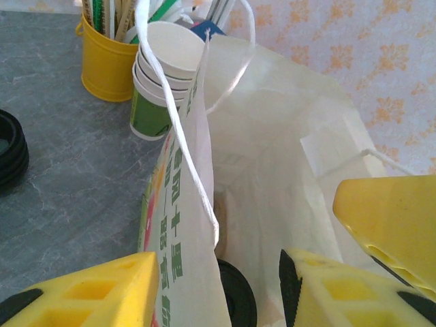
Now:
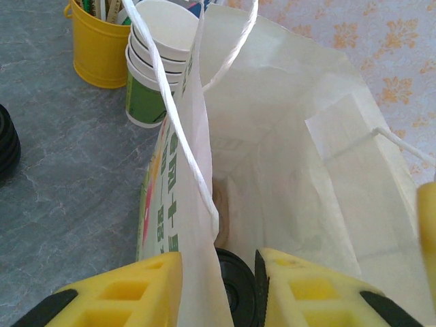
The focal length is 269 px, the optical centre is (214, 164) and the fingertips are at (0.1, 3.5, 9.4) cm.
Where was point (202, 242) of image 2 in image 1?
[203, 250]
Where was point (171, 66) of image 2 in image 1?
[176, 84]
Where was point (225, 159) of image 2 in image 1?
[225, 173]
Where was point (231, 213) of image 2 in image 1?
[229, 225]
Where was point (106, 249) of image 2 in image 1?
[107, 257]
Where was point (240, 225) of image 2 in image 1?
[237, 237]
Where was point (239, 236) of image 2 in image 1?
[236, 247]
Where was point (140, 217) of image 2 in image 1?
[141, 227]
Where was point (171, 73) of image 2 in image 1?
[176, 90]
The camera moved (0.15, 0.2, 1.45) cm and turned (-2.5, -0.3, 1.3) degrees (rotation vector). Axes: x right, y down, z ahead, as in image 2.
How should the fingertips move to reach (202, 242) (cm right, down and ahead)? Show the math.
In image 1: (203, 250)
Lens distortion: small
Without the rotation = (203, 250) rotated by (2.5, 0.3, -1.3) degrees = (206, 237)
Disparity in y = 237 - 242 = -5 px, too small to triangulate
Depth ≈ 9.4 cm
Right of the camera = (x - centre x) · depth / focal length = (202 - 214) · 9.4 / 269 = -0.4 cm
Down from the camera = (y - centre y) · depth / focal length = (242 - 164) · 9.4 / 269 = 2.7 cm
From the fingertips = (right, down, depth) - fingertips = (-0.4, 2.7, 9.4) - (0.1, 3.5, 9.4) = (-0.5, -0.8, 0.0) cm
Is that point where the fingertips would close? yes
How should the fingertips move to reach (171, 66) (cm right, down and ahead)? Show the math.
In image 1: (176, 84)
Lens distortion: small
Without the rotation = (176, 84) rotated by (2.5, 0.3, -1.3) degrees = (175, 72)
Disparity in y = 72 - 66 = 6 px, too small to triangulate
Depth ≈ 30.5 cm
Right of the camera = (x - centre x) · depth / focal length = (171 - 214) · 30.5 / 269 = -4.9 cm
Down from the camera = (y - centre y) · depth / focal length = (66 - 164) · 30.5 / 269 = -11.1 cm
From the fingertips = (right, down, depth) - fingertips = (-4.9, -11.1, 30.5) - (0.1, 3.5, 9.4) = (-5.0, -14.6, 21.1) cm
Is that point where the fingertips would close? no
